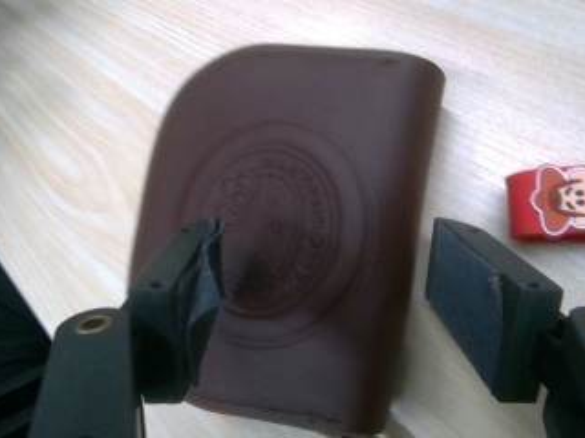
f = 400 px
**Give a pixel on the brown pouch, and its distance along the optical axis in centimeters.**
column 287, row 227, 10.9 centimetres

**Depth reading at the spot at pixel column 322, row 329?**
roughly 10.4 centimetres

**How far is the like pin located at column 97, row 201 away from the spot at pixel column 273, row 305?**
can't see any like pin

